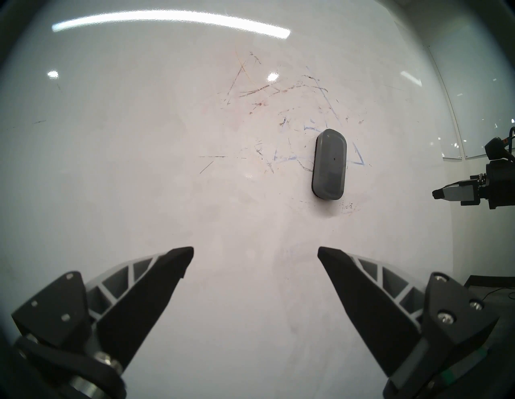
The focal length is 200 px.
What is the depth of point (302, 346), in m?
0.291
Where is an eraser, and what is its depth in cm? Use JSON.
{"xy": [329, 165], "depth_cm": 32.1}
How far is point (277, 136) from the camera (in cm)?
31.7
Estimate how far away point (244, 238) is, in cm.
27.7
